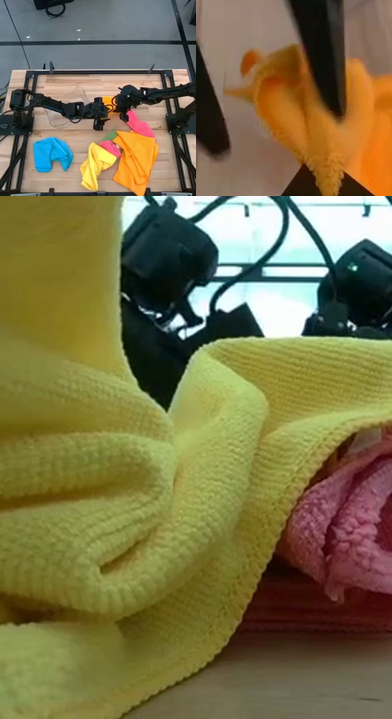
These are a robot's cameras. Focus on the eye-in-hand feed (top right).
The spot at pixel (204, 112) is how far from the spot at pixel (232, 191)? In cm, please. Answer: 7.4
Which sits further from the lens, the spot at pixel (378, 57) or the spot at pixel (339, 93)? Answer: spot at pixel (378, 57)
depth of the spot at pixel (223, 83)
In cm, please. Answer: 22.4
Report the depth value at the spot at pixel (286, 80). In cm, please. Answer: 12.0
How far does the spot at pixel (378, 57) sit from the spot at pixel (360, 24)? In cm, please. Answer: 3.1
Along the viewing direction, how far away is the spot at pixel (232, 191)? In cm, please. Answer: 18.6
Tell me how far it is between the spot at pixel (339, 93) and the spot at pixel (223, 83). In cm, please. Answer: 13.7
